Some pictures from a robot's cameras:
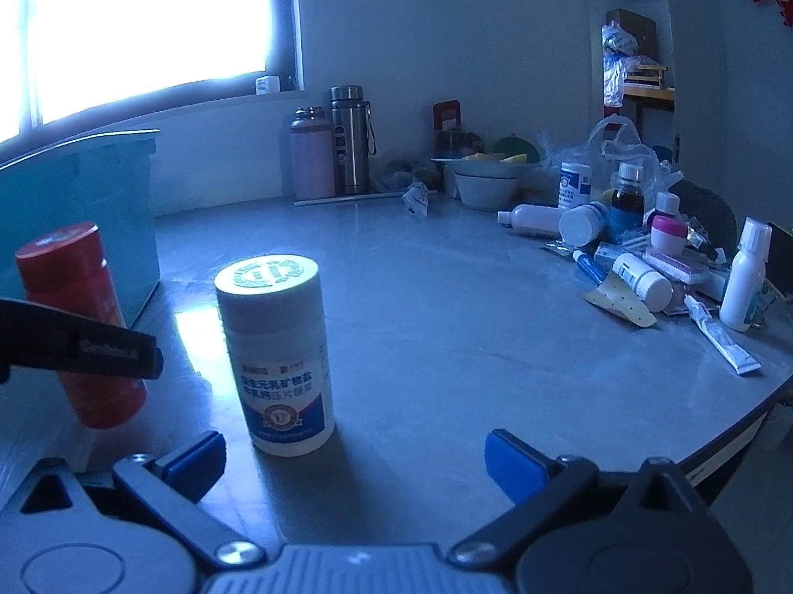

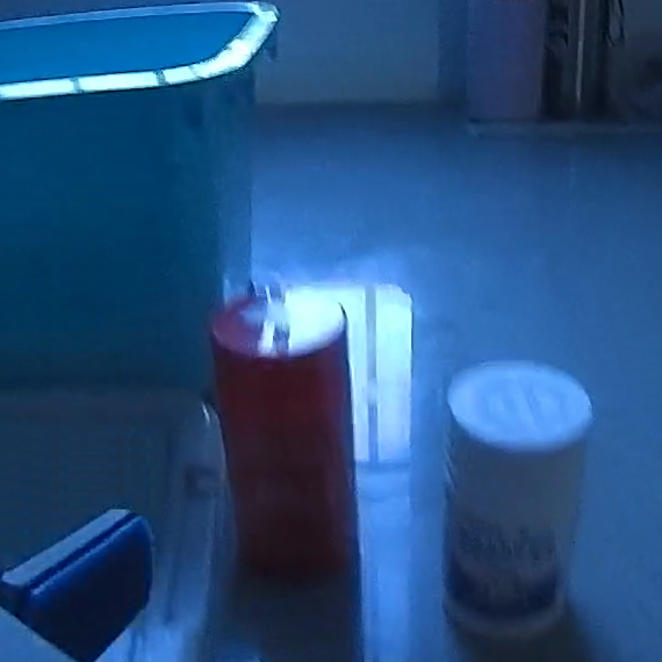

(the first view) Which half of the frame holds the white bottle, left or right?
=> Left.
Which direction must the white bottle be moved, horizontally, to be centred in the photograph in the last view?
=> Left.
